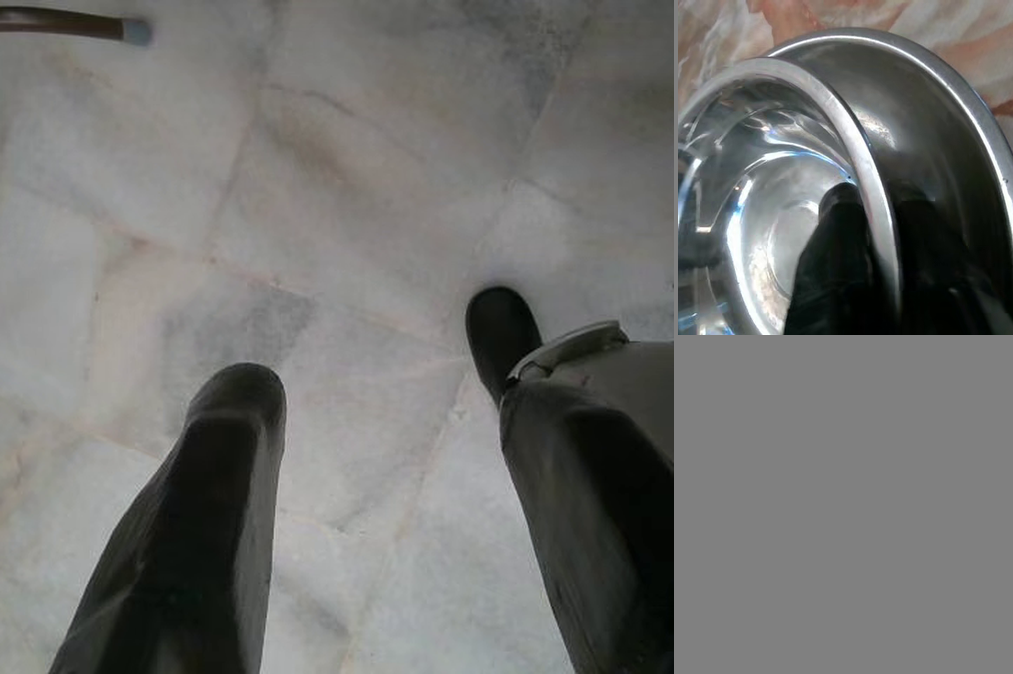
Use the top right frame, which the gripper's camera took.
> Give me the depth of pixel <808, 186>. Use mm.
approximately 136 millimetres
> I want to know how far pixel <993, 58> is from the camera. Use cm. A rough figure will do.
approximately 11 centimetres
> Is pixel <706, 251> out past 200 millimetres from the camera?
no
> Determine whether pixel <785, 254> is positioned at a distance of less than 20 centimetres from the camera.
yes
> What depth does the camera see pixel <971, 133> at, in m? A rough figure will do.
approximately 0.09 metres
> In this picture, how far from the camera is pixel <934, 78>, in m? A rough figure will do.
approximately 0.10 metres
